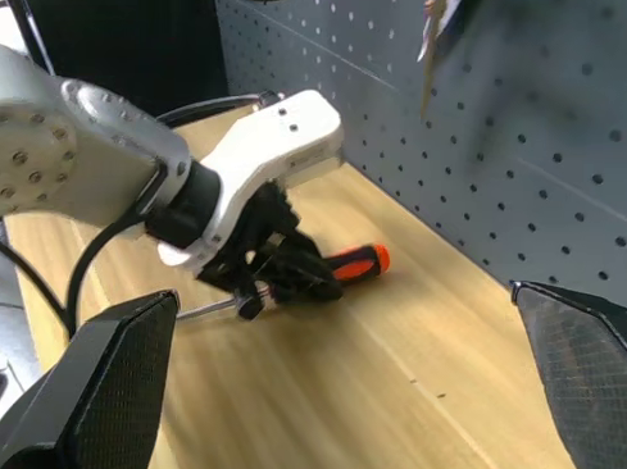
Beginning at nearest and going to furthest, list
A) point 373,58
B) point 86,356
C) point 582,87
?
1. point 86,356
2. point 582,87
3. point 373,58

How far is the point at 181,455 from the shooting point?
0.890 ft

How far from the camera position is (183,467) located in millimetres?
266

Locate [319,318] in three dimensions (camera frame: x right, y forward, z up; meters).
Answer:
(0.004, 0.340, -0.057)

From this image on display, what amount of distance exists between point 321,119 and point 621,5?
138mm

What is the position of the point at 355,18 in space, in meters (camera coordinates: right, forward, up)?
(0.031, 0.377, 0.158)

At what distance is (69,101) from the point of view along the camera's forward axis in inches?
8.37

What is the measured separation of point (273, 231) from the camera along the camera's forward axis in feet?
0.95

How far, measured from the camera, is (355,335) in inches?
12.94

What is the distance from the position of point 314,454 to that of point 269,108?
0.623ft

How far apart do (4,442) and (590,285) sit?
0.30m

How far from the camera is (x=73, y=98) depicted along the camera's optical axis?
0.22 meters

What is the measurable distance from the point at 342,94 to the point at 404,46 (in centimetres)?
9.5

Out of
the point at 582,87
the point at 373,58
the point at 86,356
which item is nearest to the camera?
the point at 86,356

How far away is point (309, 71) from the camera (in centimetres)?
46.6

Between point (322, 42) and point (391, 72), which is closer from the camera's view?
point (391, 72)

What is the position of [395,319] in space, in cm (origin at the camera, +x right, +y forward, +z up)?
(5.5, 33.7, -5.7)

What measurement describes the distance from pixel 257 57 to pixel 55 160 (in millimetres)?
394

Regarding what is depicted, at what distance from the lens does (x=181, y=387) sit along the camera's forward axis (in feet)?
1.00

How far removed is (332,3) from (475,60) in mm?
150

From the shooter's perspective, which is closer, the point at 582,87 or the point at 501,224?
the point at 582,87

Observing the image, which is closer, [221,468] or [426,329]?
[221,468]

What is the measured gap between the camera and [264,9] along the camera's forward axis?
50.6cm
